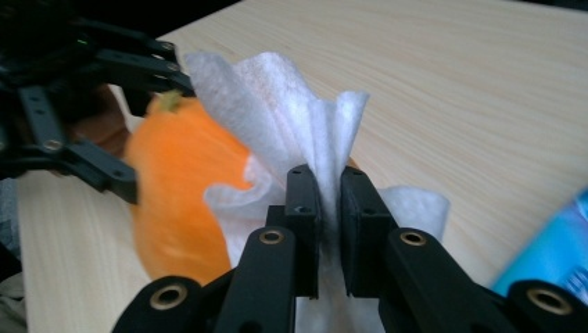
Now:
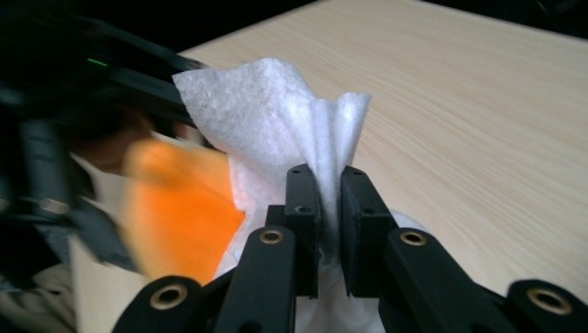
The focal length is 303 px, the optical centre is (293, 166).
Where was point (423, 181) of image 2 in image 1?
[372, 147]
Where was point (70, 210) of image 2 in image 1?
moved
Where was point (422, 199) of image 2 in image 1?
[370, 164]
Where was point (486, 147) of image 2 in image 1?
[432, 110]
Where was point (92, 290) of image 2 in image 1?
[42, 287]
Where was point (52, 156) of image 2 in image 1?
moved
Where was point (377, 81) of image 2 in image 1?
[330, 56]
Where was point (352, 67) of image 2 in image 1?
[306, 45]
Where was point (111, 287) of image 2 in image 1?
[62, 281]
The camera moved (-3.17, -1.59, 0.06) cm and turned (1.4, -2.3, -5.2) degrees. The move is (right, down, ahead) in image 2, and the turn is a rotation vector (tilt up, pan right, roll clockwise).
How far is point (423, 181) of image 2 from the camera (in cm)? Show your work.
Match in image 1: (372, 147)
Lens distortion: small
Corrected for the turn = (372, 147) rotated by (-1.4, 2.3, 5.2) degrees = (386, 162)
Disparity in x = 386 - 423 = -37 px
Pixels from centre = 386 - 293 = 93 px
Depth = (focal length * move right - pixels from centre * move ahead) / disparity = (303 * (-3.17) - 93 * 0.06) / (-37) = (-960.51 - 5.58) / (-37) = -966.09 / (-37) = 26.1 cm
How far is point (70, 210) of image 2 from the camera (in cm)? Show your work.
Match in image 1: it moved, so can't triangulate
Estimated depth: about 12.0 cm
